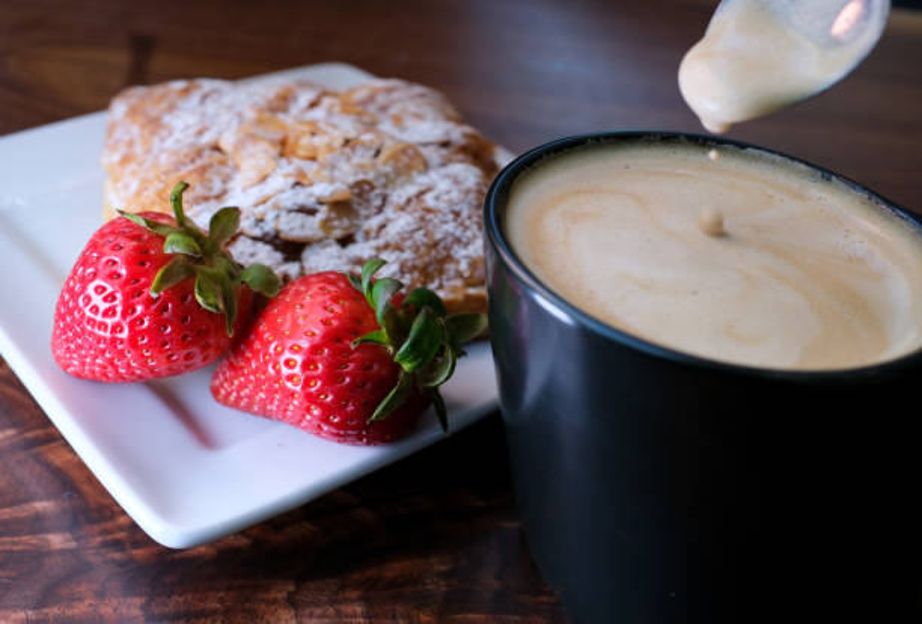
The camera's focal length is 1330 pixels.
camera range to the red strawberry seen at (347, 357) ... 0.294m.
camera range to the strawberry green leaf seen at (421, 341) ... 0.290m.
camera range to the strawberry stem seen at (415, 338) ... 0.289m.
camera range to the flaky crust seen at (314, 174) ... 0.358m.
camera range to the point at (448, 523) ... 0.298m.
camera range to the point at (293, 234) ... 0.344m.
